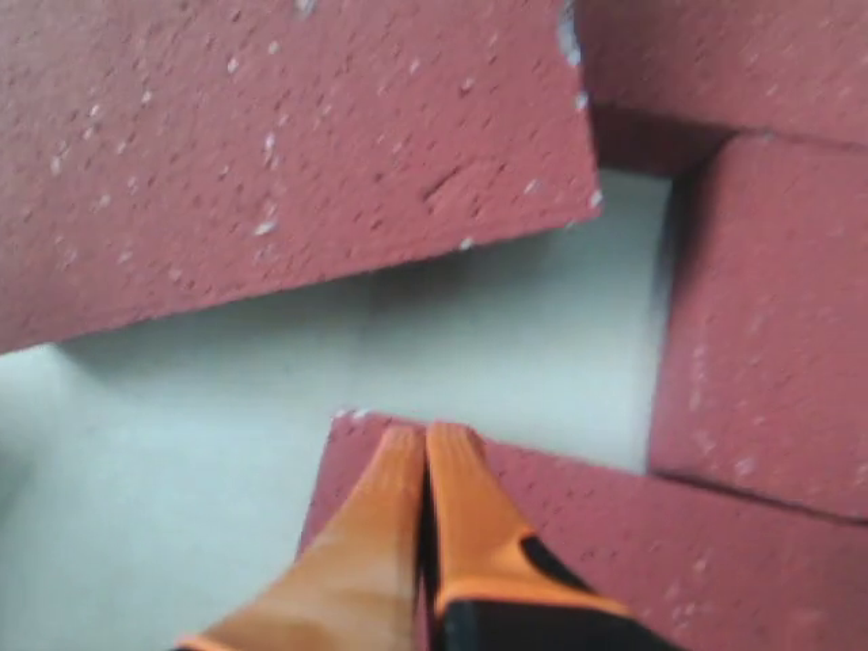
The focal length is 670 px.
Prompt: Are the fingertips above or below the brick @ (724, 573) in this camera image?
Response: above

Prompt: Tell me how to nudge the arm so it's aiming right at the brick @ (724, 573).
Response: right 91 mm and down 79 mm

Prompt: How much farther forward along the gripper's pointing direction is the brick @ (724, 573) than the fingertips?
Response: 61 mm

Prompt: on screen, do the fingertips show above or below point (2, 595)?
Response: above

